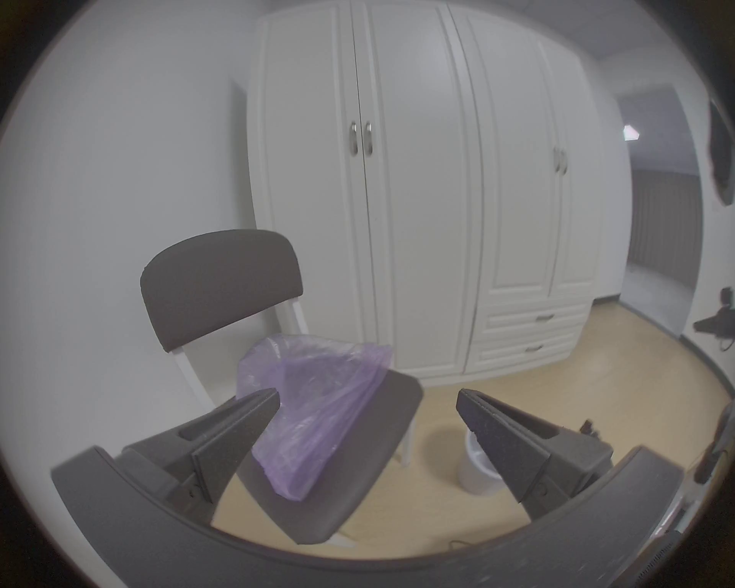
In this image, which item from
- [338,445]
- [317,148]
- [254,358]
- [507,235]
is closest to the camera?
[338,445]

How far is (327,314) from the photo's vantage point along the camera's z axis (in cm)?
74.7

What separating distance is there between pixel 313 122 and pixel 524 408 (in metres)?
1.396

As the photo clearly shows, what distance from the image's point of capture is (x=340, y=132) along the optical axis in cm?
51.3

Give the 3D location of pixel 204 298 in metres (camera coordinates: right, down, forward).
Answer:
(-0.326, 0.006, 0.329)

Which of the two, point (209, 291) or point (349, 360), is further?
point (349, 360)

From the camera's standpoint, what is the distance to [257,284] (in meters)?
0.431

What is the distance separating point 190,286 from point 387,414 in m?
0.458

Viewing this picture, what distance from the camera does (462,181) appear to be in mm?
562

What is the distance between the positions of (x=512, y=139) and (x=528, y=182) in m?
0.171

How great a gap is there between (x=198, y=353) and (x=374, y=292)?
0.658 metres

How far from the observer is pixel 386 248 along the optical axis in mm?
653

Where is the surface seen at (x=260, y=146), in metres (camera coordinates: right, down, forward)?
(-0.361, -0.500, 0.521)

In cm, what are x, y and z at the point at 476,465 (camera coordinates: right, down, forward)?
(27.2, 42.5, 35.8)

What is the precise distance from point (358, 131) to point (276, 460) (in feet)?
2.623

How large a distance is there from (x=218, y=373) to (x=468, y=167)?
1.142 m

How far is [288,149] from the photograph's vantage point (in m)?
0.530

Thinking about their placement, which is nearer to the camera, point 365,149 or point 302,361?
point 302,361

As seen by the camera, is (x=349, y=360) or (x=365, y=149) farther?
(x=365, y=149)

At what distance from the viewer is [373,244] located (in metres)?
0.648

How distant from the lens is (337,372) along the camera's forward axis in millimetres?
414

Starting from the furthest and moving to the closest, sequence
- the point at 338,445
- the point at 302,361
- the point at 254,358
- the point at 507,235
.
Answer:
the point at 507,235
the point at 302,361
the point at 254,358
the point at 338,445

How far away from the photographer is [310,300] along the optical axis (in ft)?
2.383
